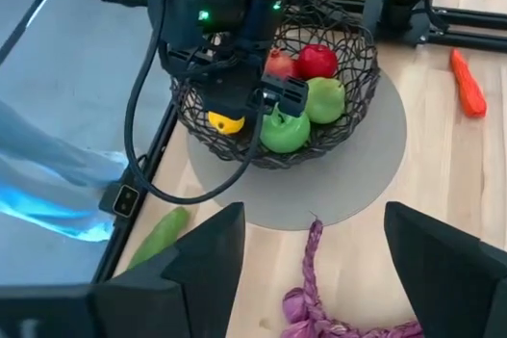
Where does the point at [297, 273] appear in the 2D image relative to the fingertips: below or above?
below
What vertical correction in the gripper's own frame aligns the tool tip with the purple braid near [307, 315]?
down 0.258 m
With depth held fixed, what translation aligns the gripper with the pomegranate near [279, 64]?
left 0.021 m, up 0.032 m
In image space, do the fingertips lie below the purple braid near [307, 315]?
no
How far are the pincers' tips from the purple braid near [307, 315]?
0.326 m
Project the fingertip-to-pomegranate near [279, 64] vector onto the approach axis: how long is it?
0.415 m
